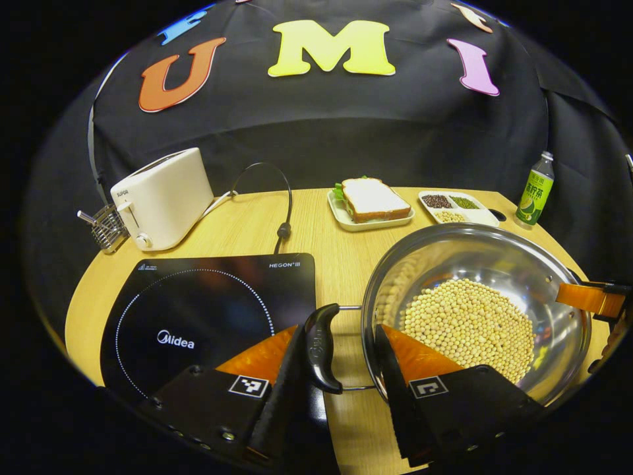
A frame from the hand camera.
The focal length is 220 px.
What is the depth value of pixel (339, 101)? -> About 43.3 centimeters from the camera.
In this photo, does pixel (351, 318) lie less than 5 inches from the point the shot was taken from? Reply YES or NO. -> NO
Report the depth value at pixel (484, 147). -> It's roughly 41.7 centimeters from the lens.
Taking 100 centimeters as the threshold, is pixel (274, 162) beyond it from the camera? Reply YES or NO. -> NO
